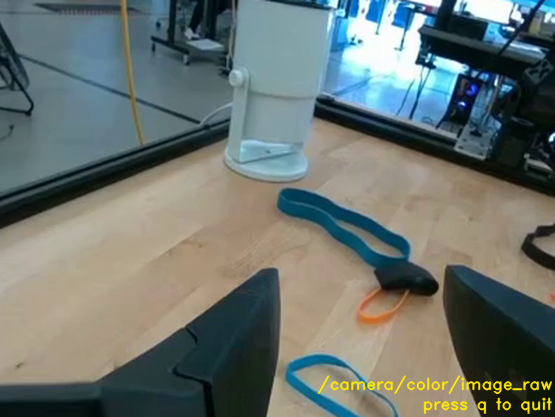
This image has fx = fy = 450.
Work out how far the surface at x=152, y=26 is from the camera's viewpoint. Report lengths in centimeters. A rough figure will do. 452
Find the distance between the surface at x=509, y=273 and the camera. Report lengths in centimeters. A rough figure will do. 44
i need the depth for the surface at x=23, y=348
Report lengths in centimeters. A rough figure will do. 28
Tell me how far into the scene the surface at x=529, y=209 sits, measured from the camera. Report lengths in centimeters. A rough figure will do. 59
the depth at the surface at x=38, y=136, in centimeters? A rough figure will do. 243
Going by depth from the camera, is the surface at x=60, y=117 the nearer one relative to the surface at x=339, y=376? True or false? False
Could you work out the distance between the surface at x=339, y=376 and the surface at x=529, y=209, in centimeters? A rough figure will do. 44
